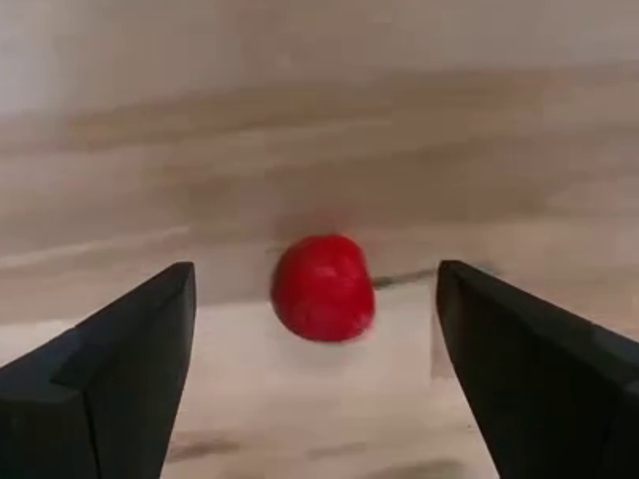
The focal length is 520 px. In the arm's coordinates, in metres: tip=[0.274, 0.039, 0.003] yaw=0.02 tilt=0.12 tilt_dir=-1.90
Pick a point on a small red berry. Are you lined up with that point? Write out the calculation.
Small red berry: pixel (324, 291)
Where the gripper would land: (325, 284)
Offset right in the image ~ 0.000 m
Offset up in the image ~ 0.000 m
Image right, in the arm's axes = (cos(yaw), sin(yaw)) = (cos(0.02), sin(0.02)) = (1.000, 0.020)
Image up, in the arm's axes = (-sin(yaw), cos(yaw)) = (-0.020, 1.000)
Move = offset right * image right + offset up * image up = 0.000 * (1.000, 0.020) + 0.000 * (-0.020, 1.000) = (0.000, 0.000) m
Goal = tip + move = (0.274, 0.039) + (0.000, 0.000) = (0.274, 0.039) m
Distance to move = sqrt(0.000**2 + 0.000**2) = 0.000 m
Lined up (within 0.02 m)? 0.000 < 0.02, so yes
